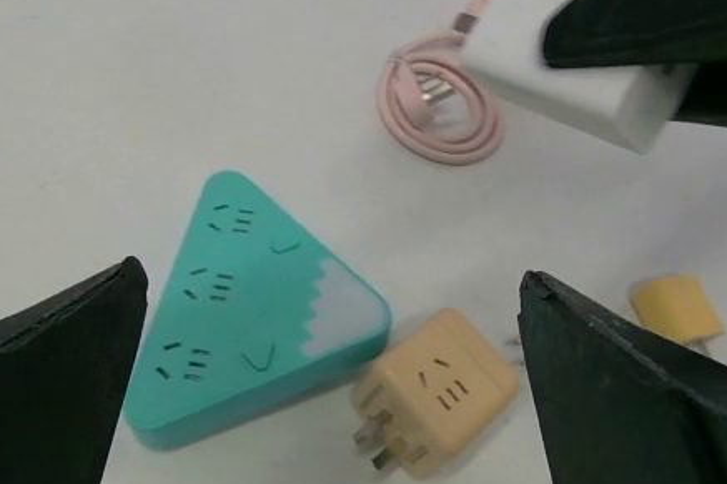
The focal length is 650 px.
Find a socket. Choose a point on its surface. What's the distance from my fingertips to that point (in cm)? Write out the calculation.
Where the fingertips would meet: at (331, 283), depth ≈ 14.9 cm
Socket: at (265, 318), depth ≈ 32.2 cm
Forward = object depth - fingertip depth = 32.2 - 14.9 = 17.3 cm
Right of the fingertips ≈ -3.9 cm
Down from the fingertips ≈ 3.8 cm
Total distance = √(forward² + right² + down²) = √(17.3² + (-3.9)² + 3.8²) = 18.1 cm
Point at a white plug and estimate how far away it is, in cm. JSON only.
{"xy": [623, 105], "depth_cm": 16.5}
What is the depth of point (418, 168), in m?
0.454
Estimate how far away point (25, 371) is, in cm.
9.6
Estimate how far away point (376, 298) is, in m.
0.333
